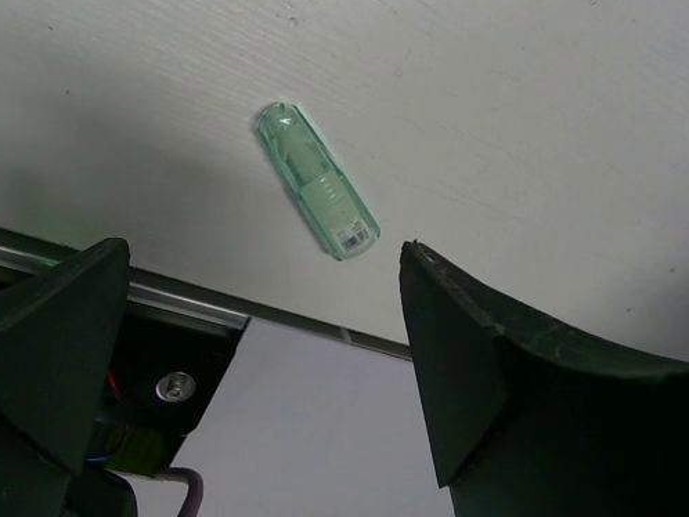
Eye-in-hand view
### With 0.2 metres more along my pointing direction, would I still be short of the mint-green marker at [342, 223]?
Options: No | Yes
No

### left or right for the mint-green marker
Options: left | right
right

